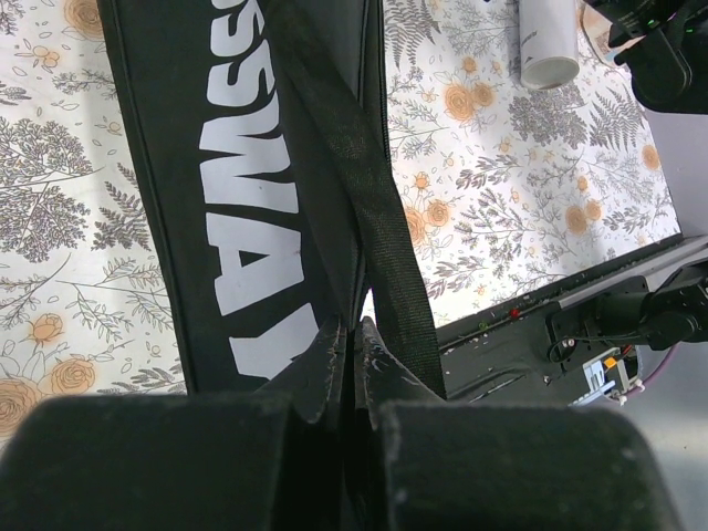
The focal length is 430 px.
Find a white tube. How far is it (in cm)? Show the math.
Pixel: (547, 21)
Opposite edges: (521, 45), (576, 43)
Size in the image = √((576 - 521)² + (45 - 43)²) = 55 px
Actual size ≈ 6.2 cm
Distance = focal length · actual size / size in the image = 430 · 6.2 / 55 = 48.5 cm
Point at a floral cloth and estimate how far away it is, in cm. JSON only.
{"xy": [86, 320], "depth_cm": 31.3}
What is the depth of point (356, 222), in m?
0.152
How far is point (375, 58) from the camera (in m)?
0.175
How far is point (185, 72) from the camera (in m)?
0.297
